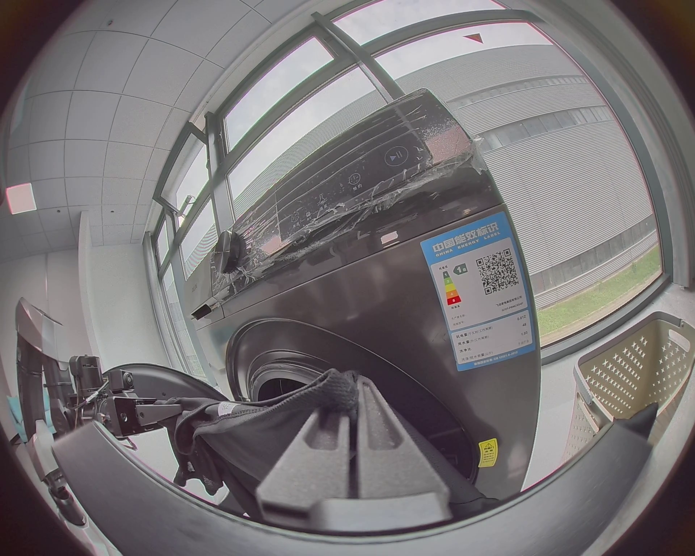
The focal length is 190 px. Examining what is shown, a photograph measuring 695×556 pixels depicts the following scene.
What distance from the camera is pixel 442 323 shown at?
13.5cm

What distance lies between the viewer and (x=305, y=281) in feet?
0.606

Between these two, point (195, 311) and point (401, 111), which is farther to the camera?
point (195, 311)

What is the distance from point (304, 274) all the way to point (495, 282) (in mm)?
164

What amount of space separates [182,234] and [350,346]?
2867 mm

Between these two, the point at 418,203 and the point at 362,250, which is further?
the point at 362,250

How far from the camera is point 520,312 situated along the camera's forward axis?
0.106 meters

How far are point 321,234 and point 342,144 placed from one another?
0.286 feet

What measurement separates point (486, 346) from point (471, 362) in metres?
0.018

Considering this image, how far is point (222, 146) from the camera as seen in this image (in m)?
1.426

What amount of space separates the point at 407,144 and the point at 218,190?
183.8 centimetres

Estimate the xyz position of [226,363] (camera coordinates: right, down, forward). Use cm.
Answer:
(-24.2, 17.3, 31.7)

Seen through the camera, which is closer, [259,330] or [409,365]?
[409,365]

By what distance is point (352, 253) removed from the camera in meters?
0.158

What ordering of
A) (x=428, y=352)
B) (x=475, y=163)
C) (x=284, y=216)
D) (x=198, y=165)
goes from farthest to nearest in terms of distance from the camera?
(x=198, y=165) → (x=284, y=216) → (x=428, y=352) → (x=475, y=163)

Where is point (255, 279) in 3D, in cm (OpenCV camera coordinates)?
(-11.3, 0.3, 21.6)

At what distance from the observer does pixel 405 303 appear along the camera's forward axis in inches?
5.73

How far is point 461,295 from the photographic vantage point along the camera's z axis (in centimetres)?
12.5

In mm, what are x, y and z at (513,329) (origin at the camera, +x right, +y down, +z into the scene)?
(124, 39, 110)

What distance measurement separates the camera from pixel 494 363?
0.388ft

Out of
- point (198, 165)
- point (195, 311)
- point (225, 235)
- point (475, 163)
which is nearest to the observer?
point (475, 163)

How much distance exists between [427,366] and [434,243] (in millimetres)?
103

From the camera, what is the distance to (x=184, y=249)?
2.058m
